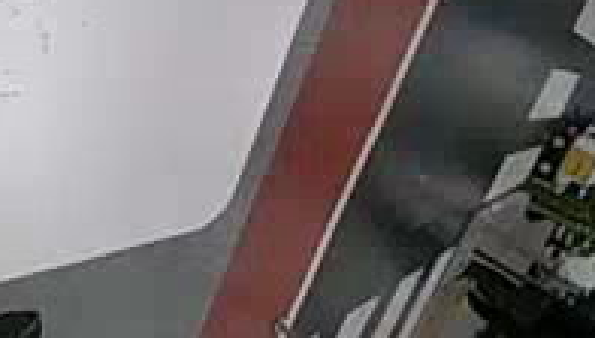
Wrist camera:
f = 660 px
What's the camera's distance to the point at (x=161, y=19) (feet)? Tell me briefly.
The distance from the camera to the point at (x=161, y=19) is 1.4 ft.
What depth would a depth sensor at the camera report for the point at (x=385, y=239) (feet)? Tell me briefly.
The camera is separated from the point at (x=385, y=239) by 14.1 ft.
From this vantage point, how far off is the point at (x=312, y=176) (feet)? Tell me briefly.
The point at (x=312, y=176) is at a depth of 9.3 ft.
